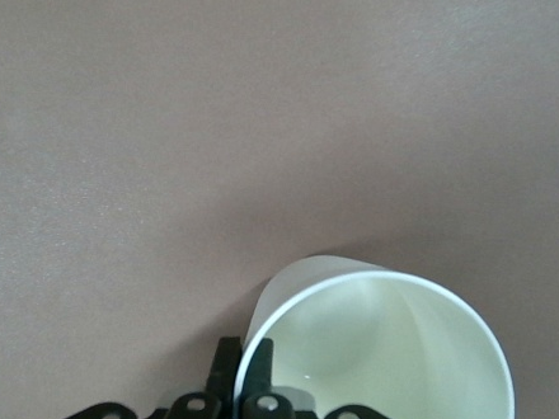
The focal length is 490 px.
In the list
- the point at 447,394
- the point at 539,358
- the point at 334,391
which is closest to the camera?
the point at 447,394

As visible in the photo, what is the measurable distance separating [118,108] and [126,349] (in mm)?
104

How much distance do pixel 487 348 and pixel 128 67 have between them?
176 mm

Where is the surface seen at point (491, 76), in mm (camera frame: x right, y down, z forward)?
(100, -63, 231)

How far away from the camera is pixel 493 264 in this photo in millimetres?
228

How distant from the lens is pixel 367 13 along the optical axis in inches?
8.85

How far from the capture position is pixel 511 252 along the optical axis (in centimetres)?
22.9

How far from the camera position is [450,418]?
0.520 ft

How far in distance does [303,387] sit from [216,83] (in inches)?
5.41

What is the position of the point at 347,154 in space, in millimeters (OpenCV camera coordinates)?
(30, -25, 222)

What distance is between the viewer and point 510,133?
0.231 meters

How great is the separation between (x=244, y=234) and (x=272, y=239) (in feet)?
0.041

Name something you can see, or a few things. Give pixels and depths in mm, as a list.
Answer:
- cup (398, 371): 193 mm

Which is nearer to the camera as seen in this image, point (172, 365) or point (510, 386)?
point (510, 386)

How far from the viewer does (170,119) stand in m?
0.214

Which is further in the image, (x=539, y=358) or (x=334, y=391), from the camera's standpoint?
(x=539, y=358)

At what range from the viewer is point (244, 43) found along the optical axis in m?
0.218

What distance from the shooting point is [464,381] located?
15.6 centimetres
